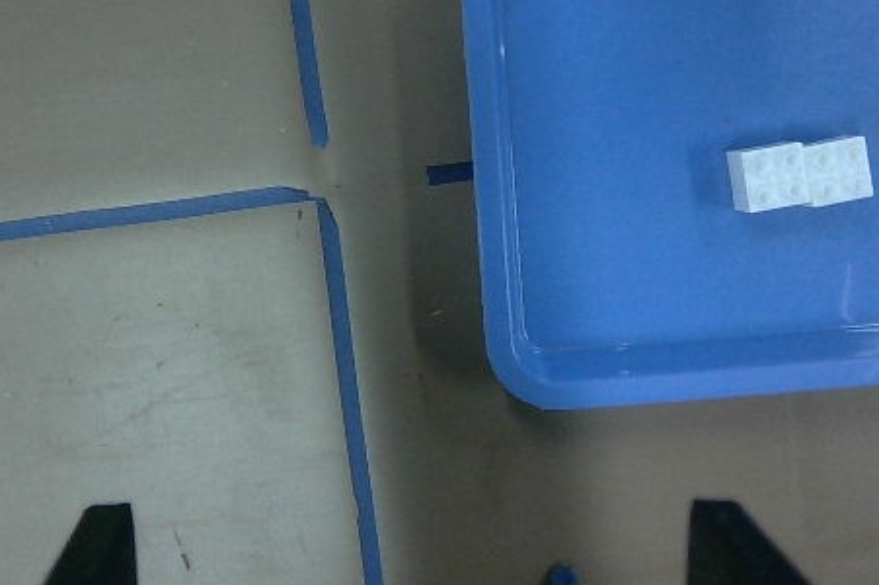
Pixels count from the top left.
**Question:** How far off is the block @ (x=766, y=174) from whoever took this picture?
**Answer:** 46.6 cm

**Question:** I want to know how far the tray @ (x=663, y=22) is from the camera.
**Answer:** 48.0 cm

**Question:** How much is the width of the block @ (x=766, y=174)?
**Answer:** 3.6 cm

